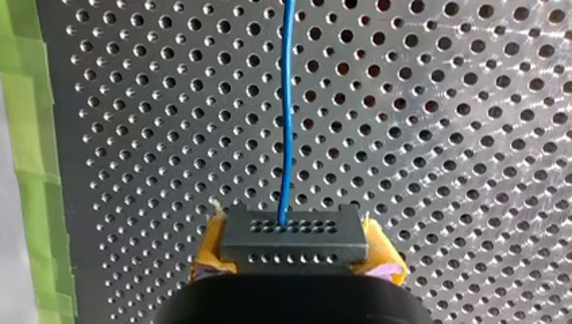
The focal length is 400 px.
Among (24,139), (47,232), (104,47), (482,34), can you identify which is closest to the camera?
(482,34)

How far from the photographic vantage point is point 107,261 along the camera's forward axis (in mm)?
365

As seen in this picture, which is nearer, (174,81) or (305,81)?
(305,81)

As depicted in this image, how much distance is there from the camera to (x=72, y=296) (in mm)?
390

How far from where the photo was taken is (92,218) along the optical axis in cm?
34.8

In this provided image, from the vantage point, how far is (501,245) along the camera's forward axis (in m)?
0.303

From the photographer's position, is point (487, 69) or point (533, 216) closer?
point (487, 69)

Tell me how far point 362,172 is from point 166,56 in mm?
161

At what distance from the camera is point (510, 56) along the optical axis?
9.87 inches

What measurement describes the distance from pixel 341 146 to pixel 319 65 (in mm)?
59

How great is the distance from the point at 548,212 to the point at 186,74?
0.893 feet

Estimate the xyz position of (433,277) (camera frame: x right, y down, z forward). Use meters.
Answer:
(0.115, 0.082, 0.322)

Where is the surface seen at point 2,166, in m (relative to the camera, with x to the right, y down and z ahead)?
(-0.240, -0.006, 0.342)

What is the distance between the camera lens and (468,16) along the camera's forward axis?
0.805 feet

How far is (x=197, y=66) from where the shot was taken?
0.924ft

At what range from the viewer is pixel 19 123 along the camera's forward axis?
0.321 m

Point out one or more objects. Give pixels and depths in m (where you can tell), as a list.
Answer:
- thin blue cable (288, 122)
- silver perforated metal counter (437, 135): 0.276 m
- dark grey rectangular connector (290, 234)

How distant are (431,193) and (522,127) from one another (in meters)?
0.072
